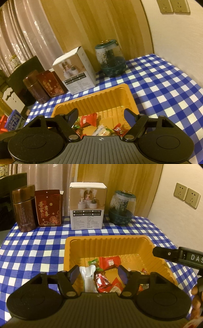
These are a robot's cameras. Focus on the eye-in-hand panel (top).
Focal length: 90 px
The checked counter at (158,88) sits 29.3cm from the camera.
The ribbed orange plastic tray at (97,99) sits 29.9cm from the camera.
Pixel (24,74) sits 58.9cm from the camera.
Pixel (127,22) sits 40.1cm from the camera.
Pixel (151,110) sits 24.3cm from the camera.
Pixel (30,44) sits 107.5cm from the camera.
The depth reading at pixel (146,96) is 29.2cm.
